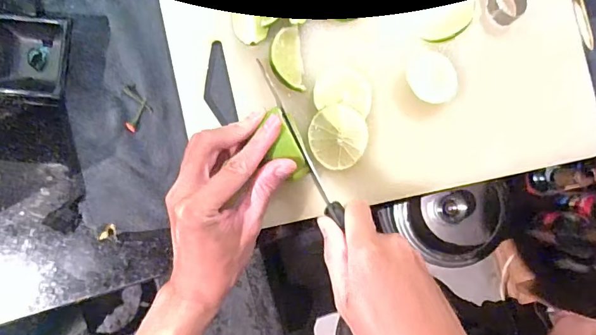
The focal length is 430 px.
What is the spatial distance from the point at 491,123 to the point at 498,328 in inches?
30.98

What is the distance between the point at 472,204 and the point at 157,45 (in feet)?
2.316

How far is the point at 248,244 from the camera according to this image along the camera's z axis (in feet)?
1.060

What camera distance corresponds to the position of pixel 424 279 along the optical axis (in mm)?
276

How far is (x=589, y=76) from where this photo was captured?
1.167ft

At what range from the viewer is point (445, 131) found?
367mm

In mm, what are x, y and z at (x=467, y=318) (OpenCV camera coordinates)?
(398, 355, 997)

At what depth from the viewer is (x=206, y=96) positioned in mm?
369

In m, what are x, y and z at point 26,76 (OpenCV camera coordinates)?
(-0.235, -0.079, 0.368)

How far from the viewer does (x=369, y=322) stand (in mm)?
272

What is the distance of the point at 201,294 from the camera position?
12.57 inches

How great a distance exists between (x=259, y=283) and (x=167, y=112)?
42.5cm

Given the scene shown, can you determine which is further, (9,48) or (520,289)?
(520,289)

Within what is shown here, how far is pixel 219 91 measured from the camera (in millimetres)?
367

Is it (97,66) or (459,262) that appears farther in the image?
(459,262)

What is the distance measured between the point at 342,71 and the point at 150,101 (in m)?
0.167

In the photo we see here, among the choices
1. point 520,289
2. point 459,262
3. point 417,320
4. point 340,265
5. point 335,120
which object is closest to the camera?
point 417,320

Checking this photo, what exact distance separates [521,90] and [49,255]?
43.3cm

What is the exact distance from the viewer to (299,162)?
0.321 meters

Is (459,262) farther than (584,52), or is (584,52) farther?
(459,262)

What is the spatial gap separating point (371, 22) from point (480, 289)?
0.965 metres

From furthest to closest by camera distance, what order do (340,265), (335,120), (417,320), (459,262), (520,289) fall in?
(520,289)
(459,262)
(335,120)
(340,265)
(417,320)

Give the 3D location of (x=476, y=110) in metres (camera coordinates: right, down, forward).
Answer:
(0.153, -0.049, 0.365)
